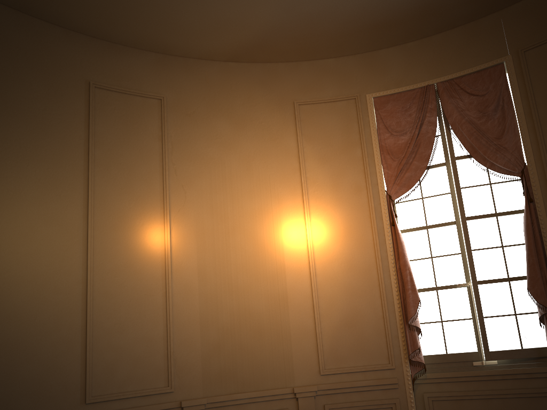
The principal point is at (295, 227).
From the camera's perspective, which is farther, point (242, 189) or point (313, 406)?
point (242, 189)

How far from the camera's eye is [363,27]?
471 centimetres

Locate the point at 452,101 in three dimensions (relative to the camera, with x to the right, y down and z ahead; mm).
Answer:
(1575, -1254, 4742)

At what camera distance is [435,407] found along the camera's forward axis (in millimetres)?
4478

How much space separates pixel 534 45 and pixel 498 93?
20.5 inches

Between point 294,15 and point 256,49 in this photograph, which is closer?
point 294,15

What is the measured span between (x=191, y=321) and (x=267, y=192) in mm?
1464

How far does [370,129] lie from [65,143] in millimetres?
2912

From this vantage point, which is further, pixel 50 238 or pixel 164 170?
pixel 164 170

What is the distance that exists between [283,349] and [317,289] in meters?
0.66

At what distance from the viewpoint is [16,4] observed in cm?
399

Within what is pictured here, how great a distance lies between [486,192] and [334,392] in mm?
2389

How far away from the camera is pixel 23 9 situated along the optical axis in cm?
407

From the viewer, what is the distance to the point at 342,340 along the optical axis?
450 cm

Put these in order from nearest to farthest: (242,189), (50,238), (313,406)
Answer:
(50,238), (313,406), (242,189)

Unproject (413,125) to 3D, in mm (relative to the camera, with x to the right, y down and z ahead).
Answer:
(1202, -1033, 4833)

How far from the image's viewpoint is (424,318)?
15.3 ft

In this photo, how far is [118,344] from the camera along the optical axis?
156 inches

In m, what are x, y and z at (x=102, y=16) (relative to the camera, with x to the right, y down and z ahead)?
(-1.73, -1.88, 4.24)

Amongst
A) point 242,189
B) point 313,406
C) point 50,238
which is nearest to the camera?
point 50,238

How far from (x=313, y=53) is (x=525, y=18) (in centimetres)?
207

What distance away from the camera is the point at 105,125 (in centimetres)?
436

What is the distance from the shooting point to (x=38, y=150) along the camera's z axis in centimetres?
393
